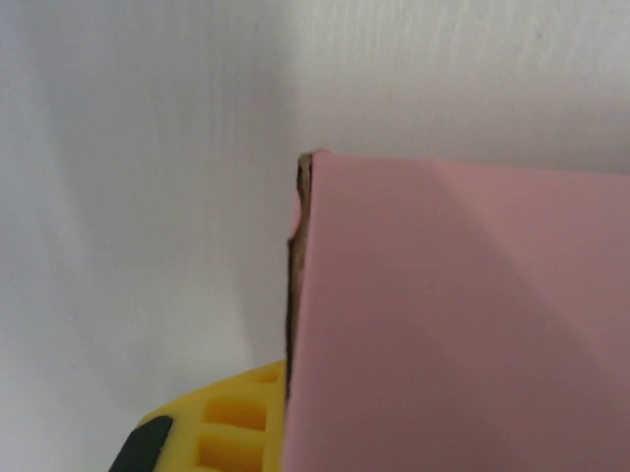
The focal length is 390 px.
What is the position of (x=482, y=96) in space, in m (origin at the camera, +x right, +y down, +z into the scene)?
(0.040, -0.033, 0.090)

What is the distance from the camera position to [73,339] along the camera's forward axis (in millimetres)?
195

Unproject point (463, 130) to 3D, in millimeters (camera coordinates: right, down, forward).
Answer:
(37, -26, 95)

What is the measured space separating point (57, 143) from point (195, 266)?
2.54 inches

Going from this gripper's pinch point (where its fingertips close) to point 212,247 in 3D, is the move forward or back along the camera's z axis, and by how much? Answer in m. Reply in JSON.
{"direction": "forward", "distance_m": 0.044}

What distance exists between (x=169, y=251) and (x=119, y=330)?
6.4 centimetres

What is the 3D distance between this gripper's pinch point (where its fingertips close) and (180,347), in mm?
100

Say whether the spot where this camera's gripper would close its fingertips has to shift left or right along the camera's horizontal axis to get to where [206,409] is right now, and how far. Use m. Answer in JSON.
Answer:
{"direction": "left", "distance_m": 0.020}

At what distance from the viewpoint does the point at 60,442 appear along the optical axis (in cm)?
26.6

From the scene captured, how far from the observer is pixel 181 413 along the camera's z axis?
0.066 metres

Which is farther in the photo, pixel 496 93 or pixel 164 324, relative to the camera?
pixel 164 324

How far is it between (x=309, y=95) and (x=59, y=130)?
91 millimetres

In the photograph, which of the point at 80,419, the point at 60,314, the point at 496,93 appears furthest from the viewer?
the point at 80,419

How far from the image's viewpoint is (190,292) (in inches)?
5.98

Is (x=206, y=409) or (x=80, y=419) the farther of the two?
(x=80, y=419)

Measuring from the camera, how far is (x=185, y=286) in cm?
15.1

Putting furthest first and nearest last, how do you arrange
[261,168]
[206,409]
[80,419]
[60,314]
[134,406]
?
[80,419]
[134,406]
[60,314]
[261,168]
[206,409]

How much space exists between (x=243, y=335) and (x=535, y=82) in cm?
12.9

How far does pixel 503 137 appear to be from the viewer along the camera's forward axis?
0.306 feet

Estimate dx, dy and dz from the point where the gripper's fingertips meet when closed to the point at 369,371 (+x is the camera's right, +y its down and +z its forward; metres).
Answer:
(0.006, -0.015, -0.038)

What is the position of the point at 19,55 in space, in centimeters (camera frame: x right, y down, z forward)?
(-9.3, -5.7, 12.2)

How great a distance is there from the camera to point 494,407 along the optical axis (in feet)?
0.167

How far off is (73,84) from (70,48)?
0.035 ft

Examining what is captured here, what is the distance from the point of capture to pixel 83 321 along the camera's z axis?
0.603ft

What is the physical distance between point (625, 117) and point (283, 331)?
12.0 centimetres

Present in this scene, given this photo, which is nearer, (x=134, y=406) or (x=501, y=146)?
(x=501, y=146)

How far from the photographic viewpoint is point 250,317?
0.149 m
